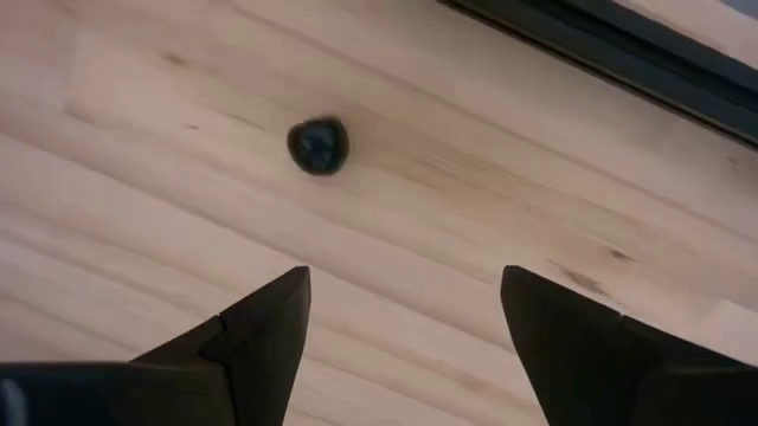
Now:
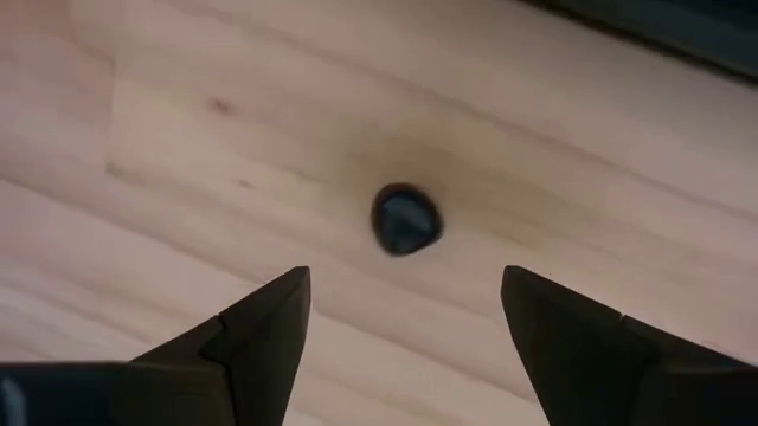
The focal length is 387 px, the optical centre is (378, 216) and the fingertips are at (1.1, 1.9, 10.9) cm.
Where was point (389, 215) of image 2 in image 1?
[304, 141]
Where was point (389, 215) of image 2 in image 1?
[304, 141]
